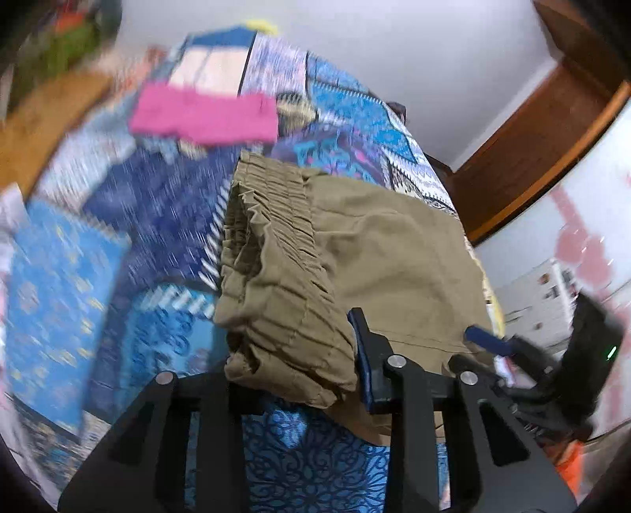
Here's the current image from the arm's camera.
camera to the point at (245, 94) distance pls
From the lens, the point at (245, 94) is about 40.3 cm away.
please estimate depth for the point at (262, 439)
The estimated depth of the point at (262, 439) from the camera is 9.5 cm.
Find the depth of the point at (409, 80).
The distance between the lens and the point at (409, 80) is 127.0 cm.
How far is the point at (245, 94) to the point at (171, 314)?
The Euclidean distance from the point at (245, 94) to the point at (171, 314) measures 46.3 cm.
